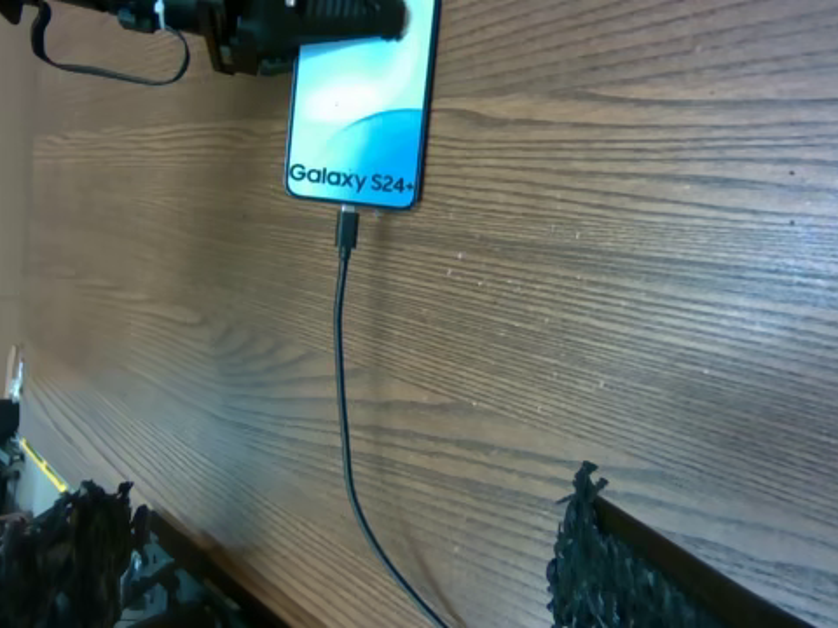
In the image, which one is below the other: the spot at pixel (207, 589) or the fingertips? the spot at pixel (207, 589)
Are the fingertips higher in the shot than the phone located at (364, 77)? no
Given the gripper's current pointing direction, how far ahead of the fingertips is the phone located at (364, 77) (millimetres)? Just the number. 278
